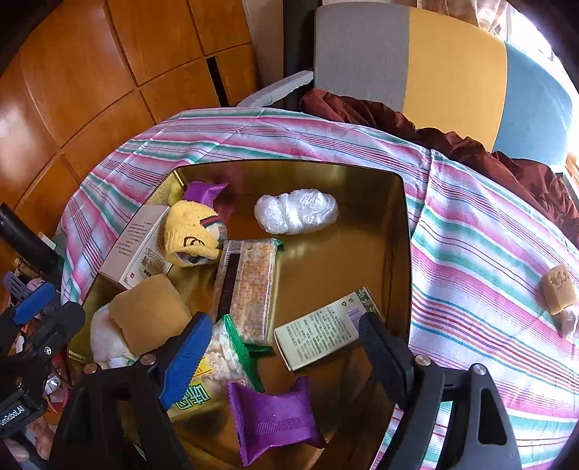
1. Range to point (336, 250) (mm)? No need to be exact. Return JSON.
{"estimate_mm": 208}
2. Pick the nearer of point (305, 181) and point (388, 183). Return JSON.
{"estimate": "point (388, 183)"}
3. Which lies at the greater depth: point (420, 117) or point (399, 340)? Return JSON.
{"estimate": "point (420, 117)"}
